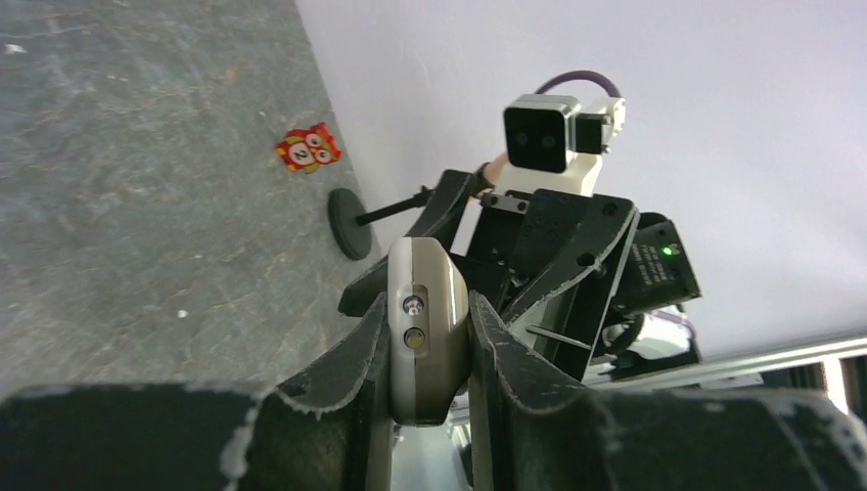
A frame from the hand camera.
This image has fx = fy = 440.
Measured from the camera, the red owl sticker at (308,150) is 54.7 cm away.
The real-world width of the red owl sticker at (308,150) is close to 7.0 cm.
